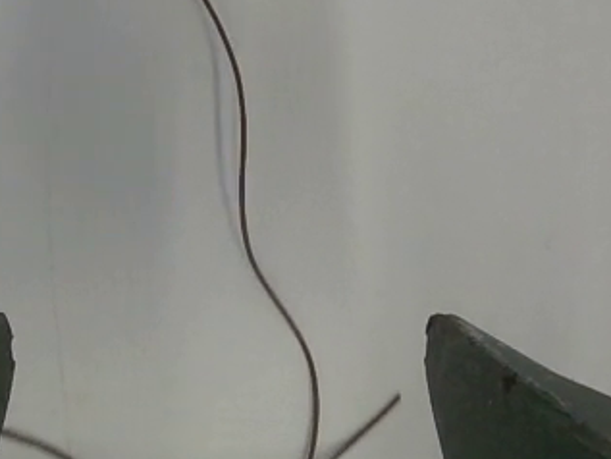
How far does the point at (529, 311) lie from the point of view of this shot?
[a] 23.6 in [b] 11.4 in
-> [b]
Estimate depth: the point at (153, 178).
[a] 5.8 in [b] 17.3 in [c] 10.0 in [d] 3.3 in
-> [c]
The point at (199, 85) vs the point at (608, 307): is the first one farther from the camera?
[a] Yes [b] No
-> [b]
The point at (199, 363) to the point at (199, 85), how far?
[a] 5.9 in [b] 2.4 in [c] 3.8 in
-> [c]
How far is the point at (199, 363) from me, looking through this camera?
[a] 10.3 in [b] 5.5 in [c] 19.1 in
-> [a]
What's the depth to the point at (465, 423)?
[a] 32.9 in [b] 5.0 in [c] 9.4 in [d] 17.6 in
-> [b]
